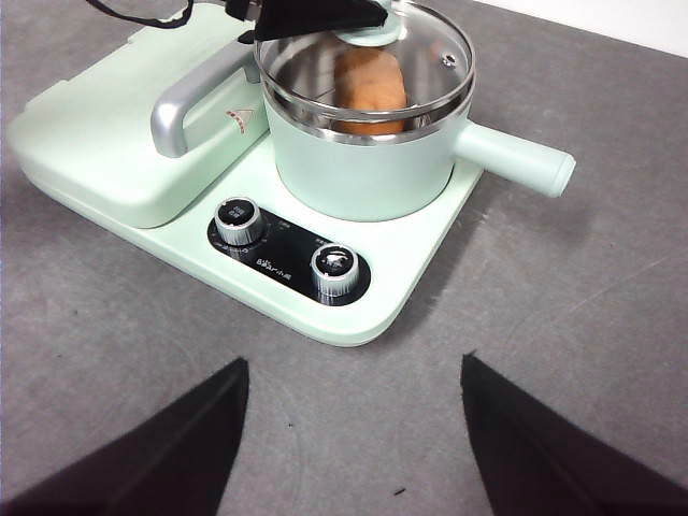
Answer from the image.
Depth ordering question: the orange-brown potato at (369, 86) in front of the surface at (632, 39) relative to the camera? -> Yes
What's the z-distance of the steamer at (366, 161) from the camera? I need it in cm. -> About 32.8 cm
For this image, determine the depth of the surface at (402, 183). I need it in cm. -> About 35.0 cm
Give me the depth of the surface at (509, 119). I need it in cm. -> About 53.8 cm
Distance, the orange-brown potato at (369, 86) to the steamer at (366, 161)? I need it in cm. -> About 6.2 cm
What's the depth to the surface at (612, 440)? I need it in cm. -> About 33.6 cm
